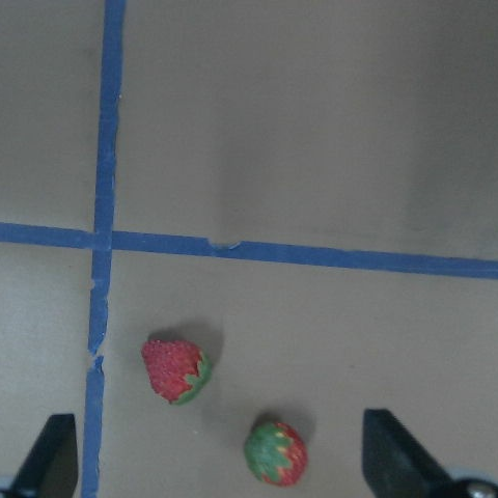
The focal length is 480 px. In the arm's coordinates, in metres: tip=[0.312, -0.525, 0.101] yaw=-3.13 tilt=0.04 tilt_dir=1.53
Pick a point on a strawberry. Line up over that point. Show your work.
Strawberry: at (176, 365)
Going straight down, the gripper lands at: (204, 333)
Offset right in the image ≈ -0.014 m
Offset up in the image ≈ -0.008 m
Image right, in the arm's axes = (cos(yaw), sin(yaw)) = (cos(-3.13), sin(-3.13)) = (-1.000, -0.012)
Image up, in the arm's axes = (-sin(yaw), cos(yaw)) = (0.012, -1.000)
Move = offset right * image right + offset up * image up = -0.014 * (-1.000, -0.012) + (-0.008) * (0.012, -1.000) = (0.014, 0.008) m
Goal = tip + move = (0.312, -0.525) + (0.014, 0.008) = (0.326, -0.517) m
Length of the move = sqrt(0.014^2 + 0.008^2) = 0.016 m
Lined up to begin with (within 0.02 m)? 0.016 < 0.02, so yes
